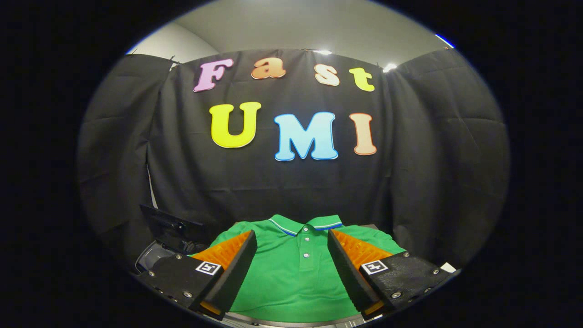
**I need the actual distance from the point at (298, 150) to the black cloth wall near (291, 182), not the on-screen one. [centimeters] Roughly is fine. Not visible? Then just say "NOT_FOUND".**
21 cm

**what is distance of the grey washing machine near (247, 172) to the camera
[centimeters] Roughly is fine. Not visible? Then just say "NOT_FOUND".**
NOT_FOUND

